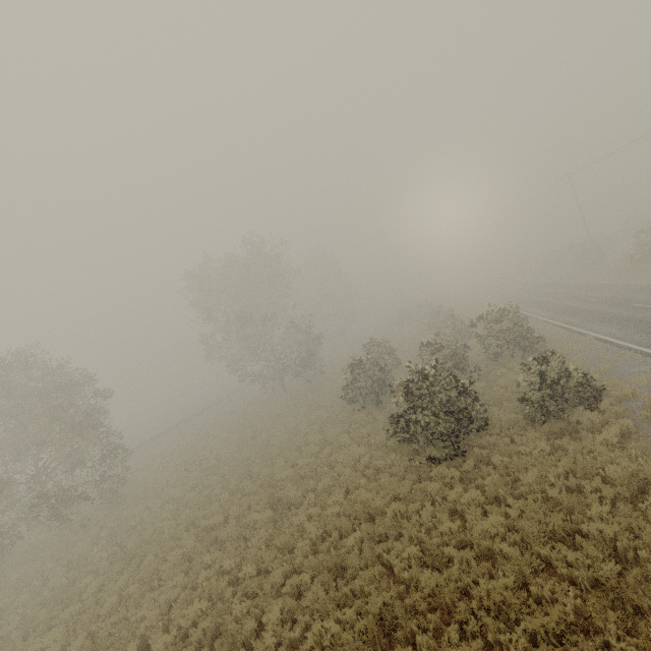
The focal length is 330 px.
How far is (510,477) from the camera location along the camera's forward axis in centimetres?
1007

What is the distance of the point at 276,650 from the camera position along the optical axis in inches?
302

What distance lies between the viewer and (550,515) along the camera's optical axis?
8.27m

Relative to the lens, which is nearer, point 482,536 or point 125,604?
point 482,536

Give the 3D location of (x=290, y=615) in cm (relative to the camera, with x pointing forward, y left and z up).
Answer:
(825, 89, -736)

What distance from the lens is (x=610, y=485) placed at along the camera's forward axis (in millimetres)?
8227

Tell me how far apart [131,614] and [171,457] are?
62.9 ft

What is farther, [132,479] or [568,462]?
[132,479]

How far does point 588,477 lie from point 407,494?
5102 mm

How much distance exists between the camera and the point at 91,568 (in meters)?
14.5

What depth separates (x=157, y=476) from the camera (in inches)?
983

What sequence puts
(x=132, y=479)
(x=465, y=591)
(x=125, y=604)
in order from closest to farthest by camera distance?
(x=465, y=591), (x=125, y=604), (x=132, y=479)

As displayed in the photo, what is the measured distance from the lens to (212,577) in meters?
10.9

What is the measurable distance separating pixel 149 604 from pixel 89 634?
7.74 ft

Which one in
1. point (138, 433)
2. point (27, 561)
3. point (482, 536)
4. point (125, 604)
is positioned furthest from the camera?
point (138, 433)

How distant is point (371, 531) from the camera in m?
9.72

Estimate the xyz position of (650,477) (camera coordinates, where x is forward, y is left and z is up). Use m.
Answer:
(7.75, -7.73, -3.62)

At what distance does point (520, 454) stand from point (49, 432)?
1008 inches

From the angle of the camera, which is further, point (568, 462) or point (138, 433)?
point (138, 433)

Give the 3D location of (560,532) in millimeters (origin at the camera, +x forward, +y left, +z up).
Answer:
(7602, -5499, -4834)

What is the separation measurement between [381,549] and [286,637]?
311 centimetres
